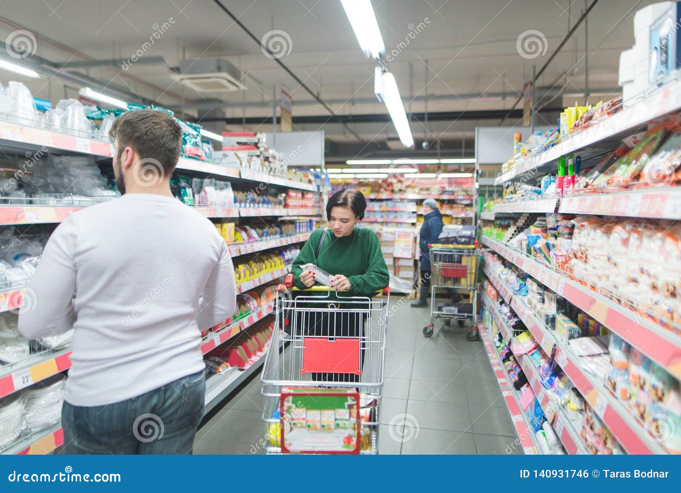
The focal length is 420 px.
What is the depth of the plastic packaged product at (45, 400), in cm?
210.9
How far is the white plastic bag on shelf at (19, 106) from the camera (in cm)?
196.9
